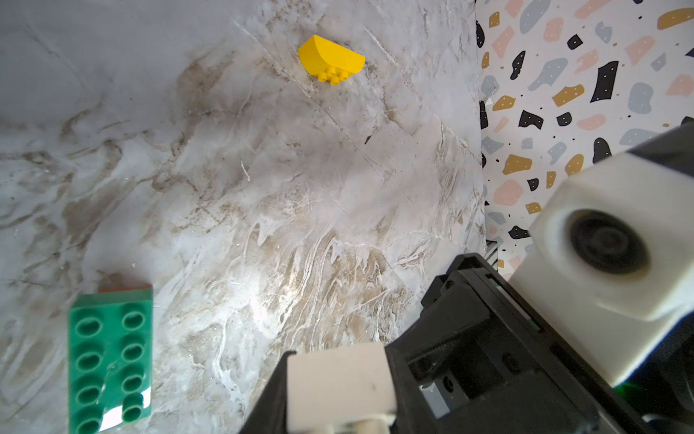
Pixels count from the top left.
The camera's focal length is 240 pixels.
1. depth of pixel <560, 217>
7 centimeters
2. How far off is pixel <354, 122> from whoever took this picture?
30 centimeters
3. How do pixel <199, 374> and pixel <459, 38> compare, which is closer to the camera?
pixel <199, 374>
4. how far away is pixel <405, 418> from the camera in this shot
6 centimeters
5. Tell me the distance between the camera and pixel <446, 232>.
47 centimeters
6. Looking at this photo, what's the depth of pixel <524, 209>?
55 centimeters
7. Measure the straight-line distance from pixel <199, 374> to pixel <560, 217>.
28 centimeters
